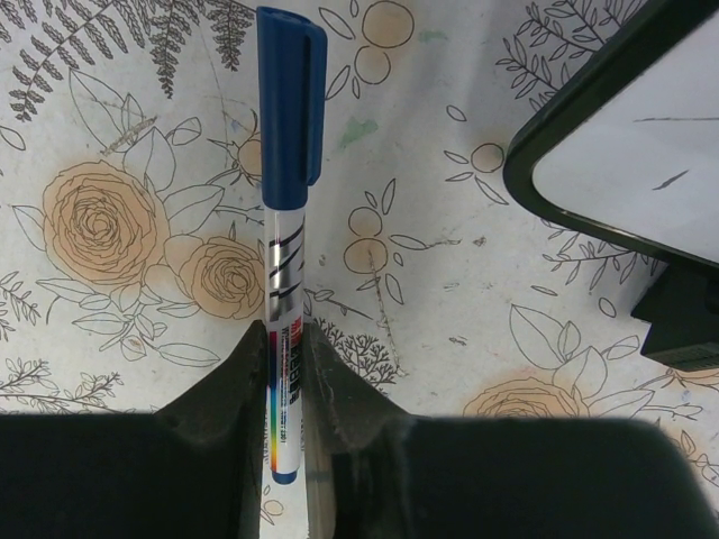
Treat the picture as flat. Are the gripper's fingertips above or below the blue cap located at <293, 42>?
below
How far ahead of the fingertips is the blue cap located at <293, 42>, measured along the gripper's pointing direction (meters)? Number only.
0.010
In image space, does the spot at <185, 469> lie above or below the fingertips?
below
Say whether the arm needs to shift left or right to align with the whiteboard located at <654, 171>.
right
